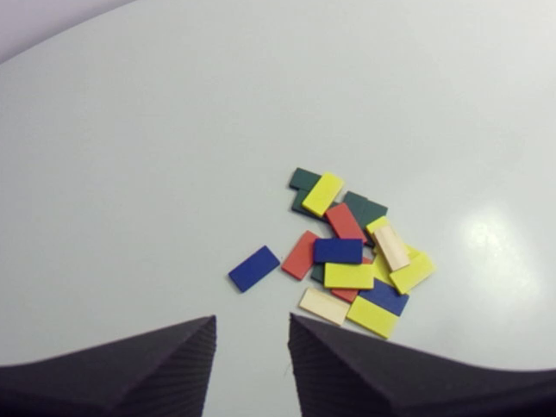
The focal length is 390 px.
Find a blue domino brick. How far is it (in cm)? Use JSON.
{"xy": [260, 264], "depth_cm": 34.1}
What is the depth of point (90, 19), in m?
0.525
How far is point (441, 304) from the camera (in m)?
0.313
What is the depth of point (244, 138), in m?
0.398
